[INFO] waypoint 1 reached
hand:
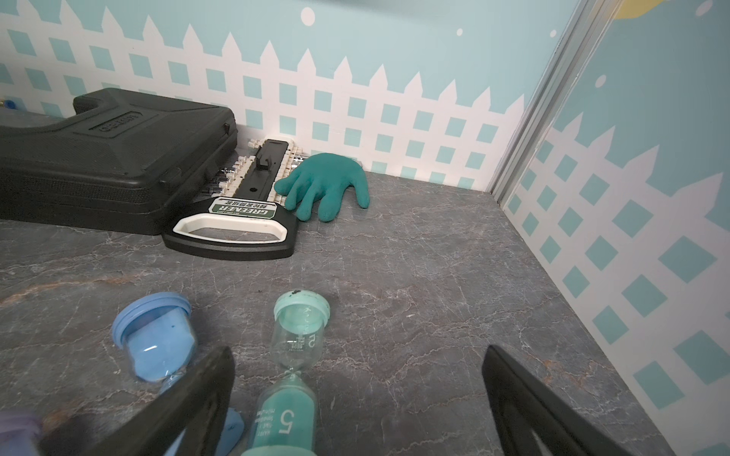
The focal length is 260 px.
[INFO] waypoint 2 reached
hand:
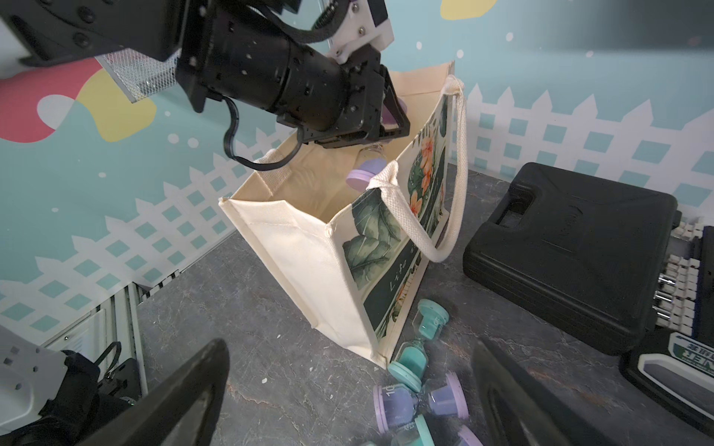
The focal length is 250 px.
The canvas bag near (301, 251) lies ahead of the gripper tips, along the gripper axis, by 0.13m.
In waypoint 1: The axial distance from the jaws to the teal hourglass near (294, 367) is 0.05m.
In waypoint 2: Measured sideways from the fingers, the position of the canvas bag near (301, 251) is 0.05m to the left.
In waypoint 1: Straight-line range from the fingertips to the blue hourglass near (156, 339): 0.14m.
